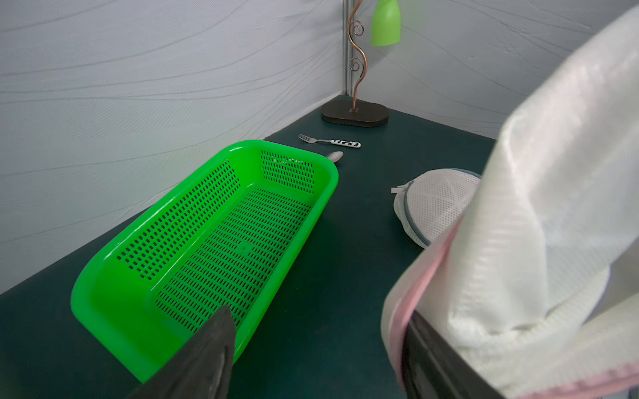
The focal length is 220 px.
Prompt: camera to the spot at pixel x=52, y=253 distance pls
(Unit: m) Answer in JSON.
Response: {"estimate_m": 0.423}

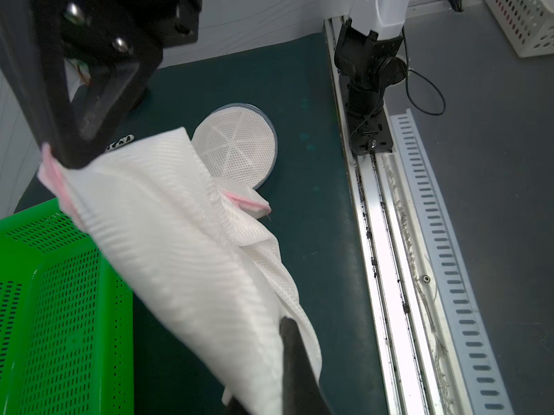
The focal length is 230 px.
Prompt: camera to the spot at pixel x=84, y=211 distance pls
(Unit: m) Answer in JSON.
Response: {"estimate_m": 0.077}

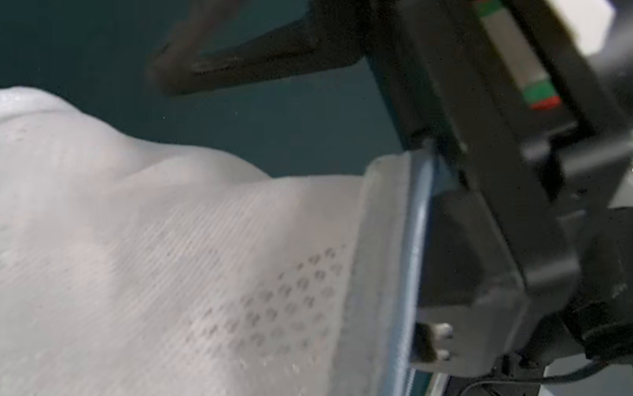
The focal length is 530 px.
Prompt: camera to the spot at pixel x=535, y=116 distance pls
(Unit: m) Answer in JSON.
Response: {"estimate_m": 0.115}

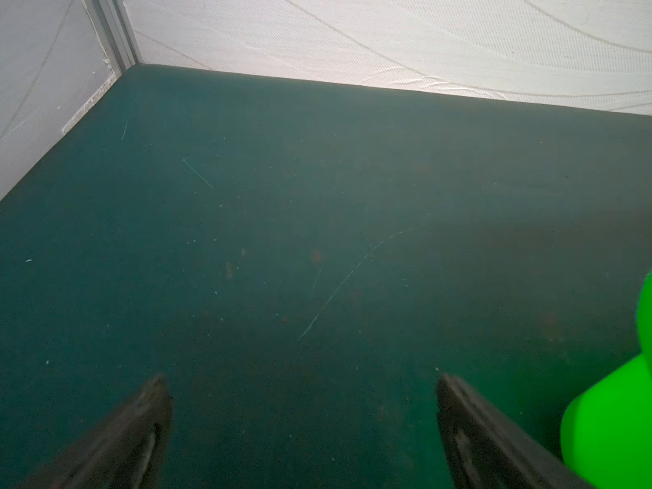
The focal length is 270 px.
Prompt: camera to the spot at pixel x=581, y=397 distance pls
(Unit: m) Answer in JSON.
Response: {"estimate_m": 0.157}

